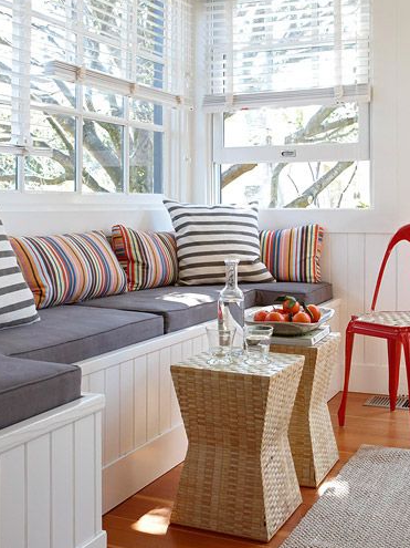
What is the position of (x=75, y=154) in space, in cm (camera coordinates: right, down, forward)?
(-60, -55, 347)

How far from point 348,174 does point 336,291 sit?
65 centimetres

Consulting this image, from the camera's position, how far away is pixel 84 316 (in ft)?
8.66

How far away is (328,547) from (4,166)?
1.91 metres

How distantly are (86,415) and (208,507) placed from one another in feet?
2.11

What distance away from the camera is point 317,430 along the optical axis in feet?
8.87

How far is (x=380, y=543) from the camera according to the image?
6.98 feet

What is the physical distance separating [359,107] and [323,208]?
0.58 m

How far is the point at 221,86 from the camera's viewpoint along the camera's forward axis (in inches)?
172

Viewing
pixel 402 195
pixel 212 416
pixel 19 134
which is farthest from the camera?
pixel 402 195

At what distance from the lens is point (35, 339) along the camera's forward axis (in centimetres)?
223

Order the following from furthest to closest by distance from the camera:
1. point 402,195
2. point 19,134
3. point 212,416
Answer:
point 402,195 > point 19,134 > point 212,416

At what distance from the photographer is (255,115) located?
171 inches

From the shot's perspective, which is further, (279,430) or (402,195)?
(402,195)

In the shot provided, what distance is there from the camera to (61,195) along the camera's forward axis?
3.34 meters

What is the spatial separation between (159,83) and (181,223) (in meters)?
0.86

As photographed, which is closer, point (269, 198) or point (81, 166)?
point (81, 166)

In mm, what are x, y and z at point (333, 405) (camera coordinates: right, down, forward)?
(642, 657, 3757)

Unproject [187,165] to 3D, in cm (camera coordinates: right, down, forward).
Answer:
(-10, -64, 442)

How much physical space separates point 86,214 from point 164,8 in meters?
1.37

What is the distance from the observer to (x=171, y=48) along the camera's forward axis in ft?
13.7

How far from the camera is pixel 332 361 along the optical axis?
282 centimetres

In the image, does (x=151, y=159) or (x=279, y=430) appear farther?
(x=151, y=159)
